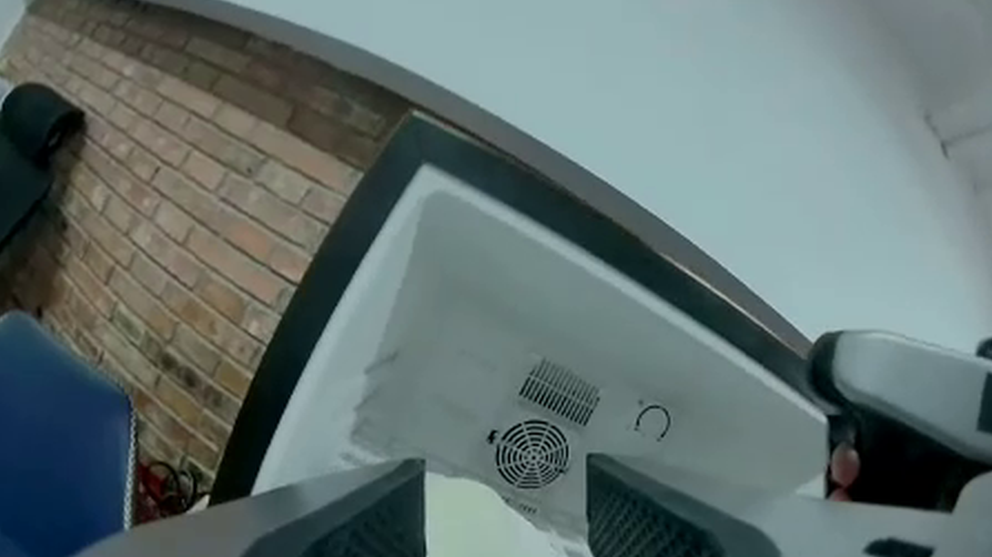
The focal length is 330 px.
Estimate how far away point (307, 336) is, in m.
0.134
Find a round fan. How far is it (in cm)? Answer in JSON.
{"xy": [531, 456], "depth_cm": 34.1}
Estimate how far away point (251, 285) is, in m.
0.499
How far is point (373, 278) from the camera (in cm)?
14.4
